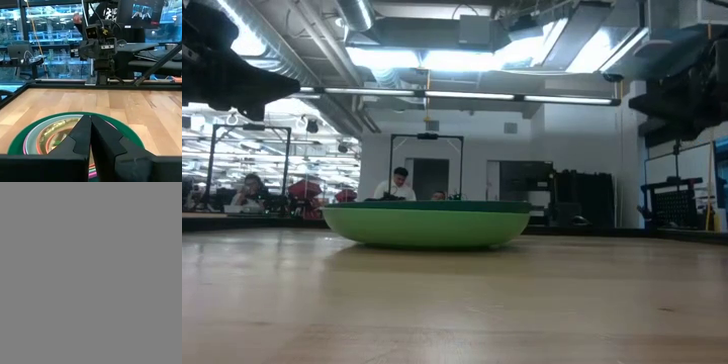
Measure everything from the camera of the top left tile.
- Report the depth value at the plates at (58,133).
- 1.1 ft
- Quick sanity check: the spot at pixel (49,64) more than 4.2 ft out from the camera? Yes or no?
- yes
- What's the camera depth reading for the spot at pixel (139,124)?
- 1.6 ft
